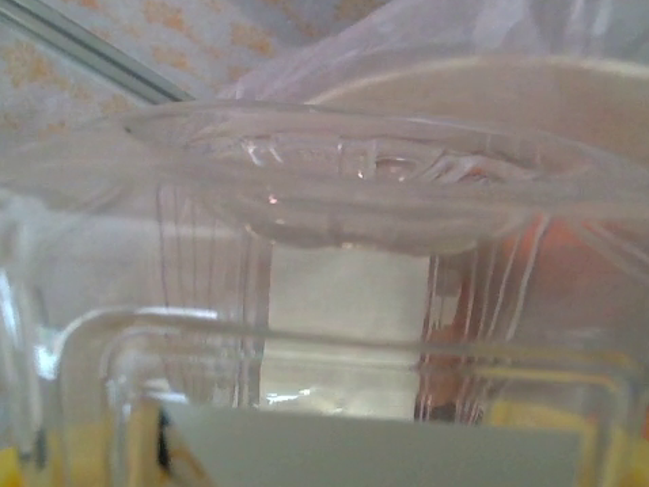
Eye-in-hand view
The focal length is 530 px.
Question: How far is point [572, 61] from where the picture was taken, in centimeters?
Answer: Roughly 11.1 centimeters.

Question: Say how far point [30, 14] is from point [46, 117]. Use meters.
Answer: About 0.113 meters.

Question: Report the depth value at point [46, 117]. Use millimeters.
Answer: Looks like 616 millimeters.

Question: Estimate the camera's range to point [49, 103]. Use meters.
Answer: Roughly 0.617 meters from the viewpoint.

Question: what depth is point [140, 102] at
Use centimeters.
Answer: Estimated at 69.8 centimeters.

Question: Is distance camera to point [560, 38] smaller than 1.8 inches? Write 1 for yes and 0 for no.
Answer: 0

